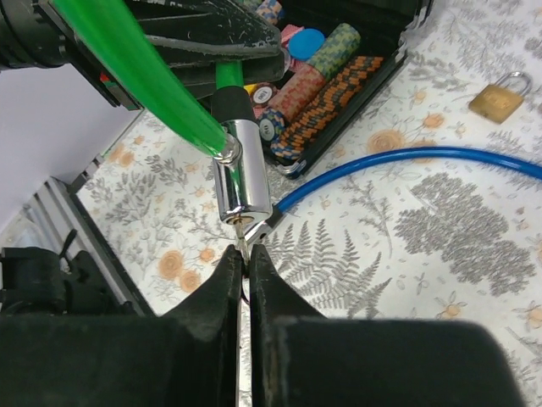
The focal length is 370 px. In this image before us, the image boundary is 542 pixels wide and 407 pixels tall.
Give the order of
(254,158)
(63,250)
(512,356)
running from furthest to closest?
(63,250) → (512,356) → (254,158)

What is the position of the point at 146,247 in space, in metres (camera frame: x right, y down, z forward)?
(-0.174, 0.061, 0.502)

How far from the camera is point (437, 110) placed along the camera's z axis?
1.361 ft

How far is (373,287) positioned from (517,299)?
0.117 metres

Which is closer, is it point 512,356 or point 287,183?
point 512,356

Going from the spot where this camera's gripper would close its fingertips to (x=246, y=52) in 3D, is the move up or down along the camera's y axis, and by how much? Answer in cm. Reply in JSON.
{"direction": "up", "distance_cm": 8.5}

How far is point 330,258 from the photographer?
0.395 m

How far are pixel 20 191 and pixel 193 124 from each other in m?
0.691

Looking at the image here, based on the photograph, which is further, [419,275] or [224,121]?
[419,275]

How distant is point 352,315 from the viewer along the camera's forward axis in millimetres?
364

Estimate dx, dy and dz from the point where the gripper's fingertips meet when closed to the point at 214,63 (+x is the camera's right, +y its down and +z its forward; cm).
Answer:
(-1.7, -8.6, 2.4)

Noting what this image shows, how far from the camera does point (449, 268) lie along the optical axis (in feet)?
1.145

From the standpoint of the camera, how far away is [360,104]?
432mm

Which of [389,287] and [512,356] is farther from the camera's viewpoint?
[389,287]

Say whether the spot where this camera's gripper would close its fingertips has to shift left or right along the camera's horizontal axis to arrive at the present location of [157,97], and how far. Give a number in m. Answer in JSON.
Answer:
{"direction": "left", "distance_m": 0.019}

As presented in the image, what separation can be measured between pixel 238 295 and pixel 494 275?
0.317 metres

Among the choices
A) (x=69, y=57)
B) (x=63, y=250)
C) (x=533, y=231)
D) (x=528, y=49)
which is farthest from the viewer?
(x=63, y=250)

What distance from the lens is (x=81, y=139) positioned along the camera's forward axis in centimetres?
66.9

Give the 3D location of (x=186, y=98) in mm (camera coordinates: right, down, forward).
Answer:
(-24, -29, 102)

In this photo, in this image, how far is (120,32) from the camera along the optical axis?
0.079 m

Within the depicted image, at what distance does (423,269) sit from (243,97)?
27.5cm

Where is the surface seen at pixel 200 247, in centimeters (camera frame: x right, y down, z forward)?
(-9.2, 5.6, 46.6)

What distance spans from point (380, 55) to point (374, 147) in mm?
108

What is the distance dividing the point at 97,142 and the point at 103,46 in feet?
2.225

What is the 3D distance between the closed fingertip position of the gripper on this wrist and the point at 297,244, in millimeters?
272

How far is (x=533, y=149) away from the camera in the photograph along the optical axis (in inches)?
14.23

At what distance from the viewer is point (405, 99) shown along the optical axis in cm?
43.6
